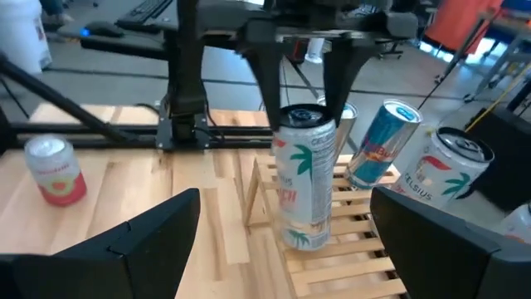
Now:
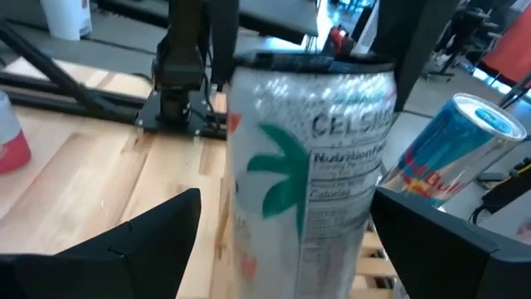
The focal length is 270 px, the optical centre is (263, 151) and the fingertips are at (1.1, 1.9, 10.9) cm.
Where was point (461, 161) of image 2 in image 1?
[393, 138]
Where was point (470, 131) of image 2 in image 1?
[393, 121]
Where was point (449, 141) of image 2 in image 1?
[384, 128]
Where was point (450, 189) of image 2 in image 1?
[391, 155]
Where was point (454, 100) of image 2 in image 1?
[383, 103]
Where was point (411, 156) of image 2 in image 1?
[366, 140]
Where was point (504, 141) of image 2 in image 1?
[411, 124]
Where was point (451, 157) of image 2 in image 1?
[387, 137]
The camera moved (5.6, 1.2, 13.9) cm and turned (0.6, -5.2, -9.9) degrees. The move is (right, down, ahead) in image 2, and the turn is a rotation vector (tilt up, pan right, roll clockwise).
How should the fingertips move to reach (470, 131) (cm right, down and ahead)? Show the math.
In image 1: (393, 121)
Lens distortion: small
Corrected for the turn = (393, 121) rotated by (-0.6, 5.2, 9.9) degrees = (428, 149)
Disparity in x = 428 - 470 = -42 px
Pixels from centre = 428 - 263 = 165 px
Depth = (focal length · move right - pixels from centre · move ahead) / disparity = (270 · 5.6 - 165 · 13.9) / (-42) = (1512 - 2293.5) / (-42) = -781.5 / (-42) = 18.6 cm
Right of the camera ≈ 14.5 cm
Down from the camera ≈ -1.4 cm
Offset = (right, down, depth) - fingertips = (14.5, -1.4, 18.6) - (1.1, 1.9, 10.9) = (13.4, -3.3, 7.7) cm
Between the fingers? no
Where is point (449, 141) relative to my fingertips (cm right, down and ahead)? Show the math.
In image 1: (384, 128)
Lens distortion: small
Corrected for the turn = (384, 128) rotated by (-0.6, 5.2, 9.9) degrees = (417, 154)
Disparity in x = 417 - 449 = -32 px
Pixels from centre = 417 - 263 = 154 px
Depth = (focal length · move right - pixels from centre · move ahead) / disparity = (270 · 5.6 - 154 · 13.9) / (-32) = (1512 - 2140.6) / (-32) = -628.6 / (-32) = 19.6 cm
Right of the camera ≈ 13.7 cm
Down from the camera ≈ -0.7 cm
Offset = (right, down, depth) - fingertips = (13.7, -0.7, 19.6) - (1.1, 1.9, 10.9) = (12.6, -2.6, 8.7) cm
Between the fingers? no
